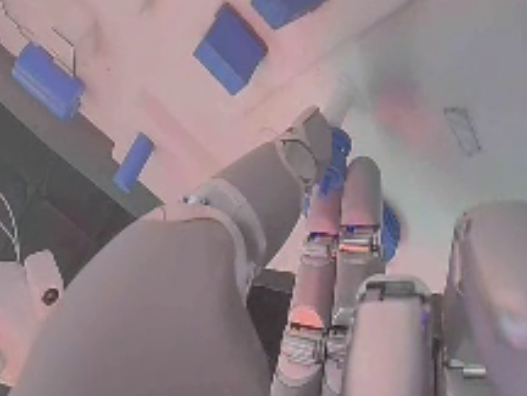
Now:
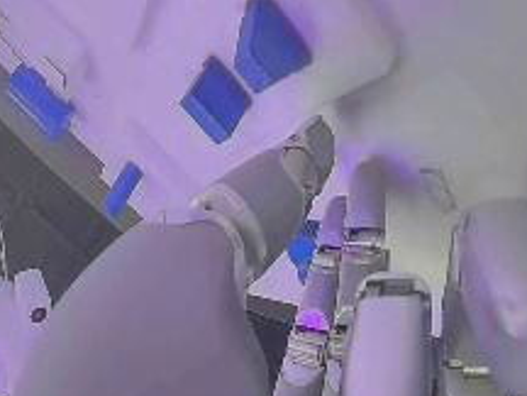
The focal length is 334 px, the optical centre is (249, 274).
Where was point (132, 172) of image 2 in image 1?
[144, 144]
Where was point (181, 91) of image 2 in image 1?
[194, 43]
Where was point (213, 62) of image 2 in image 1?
[227, 9]
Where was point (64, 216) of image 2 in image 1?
[77, 204]
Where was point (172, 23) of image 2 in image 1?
out of view
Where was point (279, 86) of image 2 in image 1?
[295, 25]
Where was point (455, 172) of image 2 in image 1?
[479, 110]
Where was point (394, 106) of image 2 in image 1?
[415, 41]
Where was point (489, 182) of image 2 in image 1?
[515, 118]
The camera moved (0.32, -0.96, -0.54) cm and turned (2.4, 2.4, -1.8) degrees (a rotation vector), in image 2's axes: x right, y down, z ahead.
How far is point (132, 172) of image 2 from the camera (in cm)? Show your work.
Same point in image 1: (144, 144)
Lens distortion: too large to triangulate
Depth by eye ≈ 25.2 cm
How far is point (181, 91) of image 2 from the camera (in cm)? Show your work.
Same point in image 1: (194, 43)
Lens distortion: too large to triangulate
Depth by eye ≈ 15.5 cm
